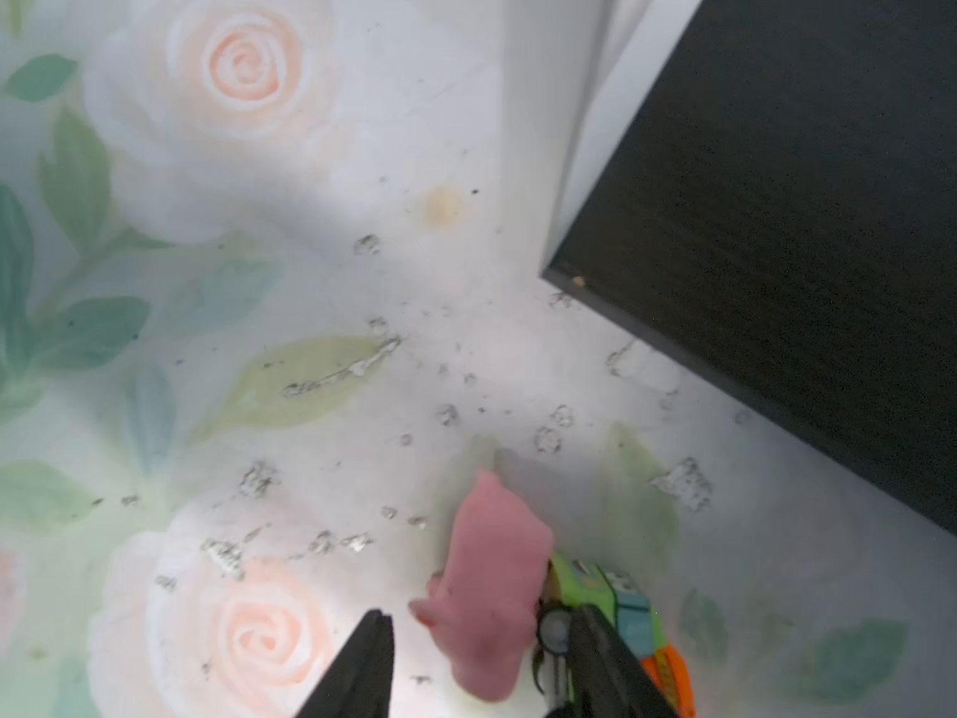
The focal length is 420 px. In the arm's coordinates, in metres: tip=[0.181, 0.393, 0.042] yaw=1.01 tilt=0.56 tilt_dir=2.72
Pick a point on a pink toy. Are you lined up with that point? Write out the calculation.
Pink toy: pixel (478, 611)
Going straight down, the gripper lands at: (473, 607)
Gap right in the picture: about 0.002 m
Gap up in the picture: about -0.001 m
Picture right, in the arm's axes = (cos(yaw), sin(yaw)) = (cos(1.01), sin(1.01)) = (0.532, 0.847)
Picture up, in the arm's axes = (-sin(yaw), cos(yaw)) = (-0.847, 0.532)
Move = gap right * picture right + gap up * picture up = 0.002 * (0.532, 0.847) + (-0.001) * (-0.847, 0.532) = (0.002, 0.001) m
New position = tip + move = (0.181, 0.393) + (0.002, 0.001) = (0.183, 0.394) m
Length of the move = sqrt(0.002^2 + 0.001^2) = 0.002 m
Lined up (within 0.02 m)? 0.002 < 0.02, so yes
